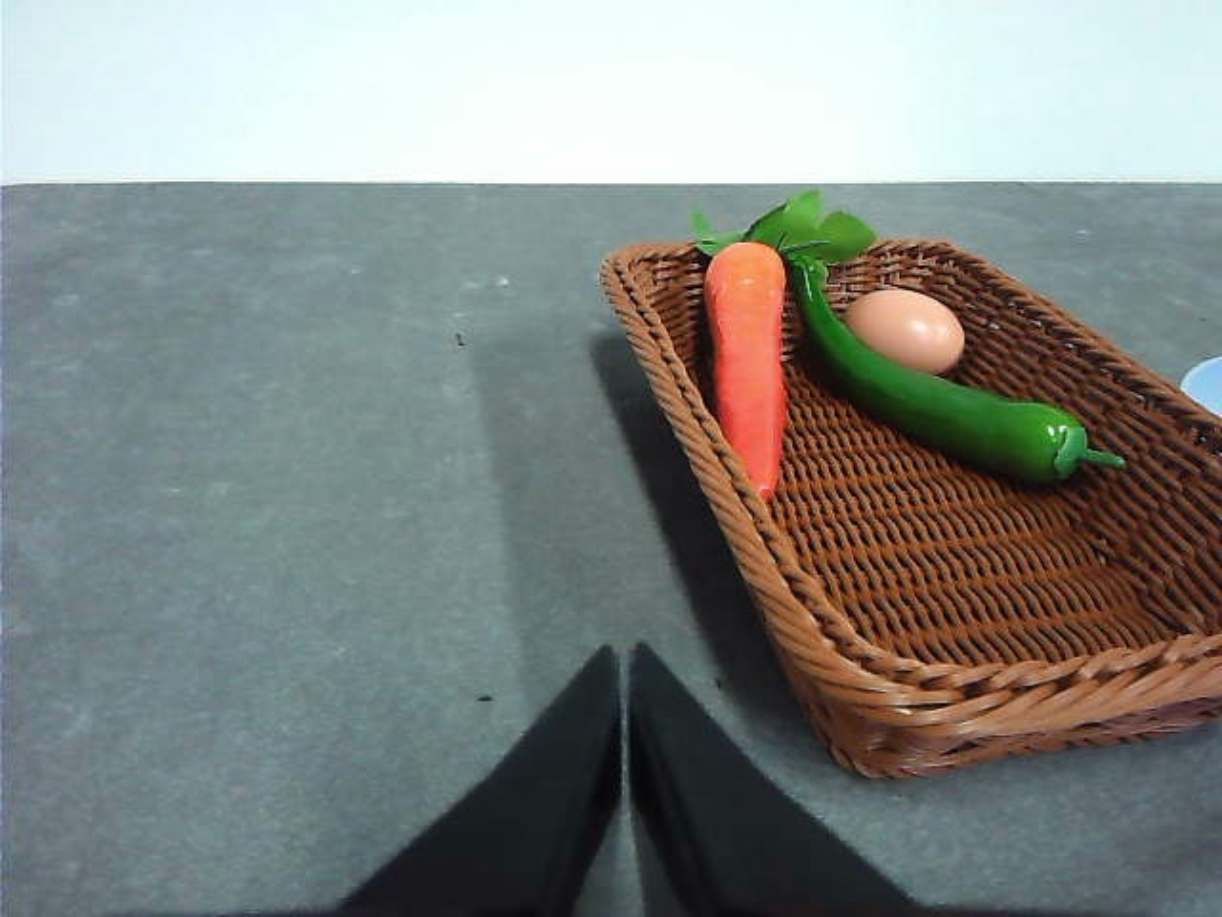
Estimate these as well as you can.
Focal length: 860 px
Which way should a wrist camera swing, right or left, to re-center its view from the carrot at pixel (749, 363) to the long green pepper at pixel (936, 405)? Right.
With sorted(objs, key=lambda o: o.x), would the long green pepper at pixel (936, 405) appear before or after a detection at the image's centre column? After.
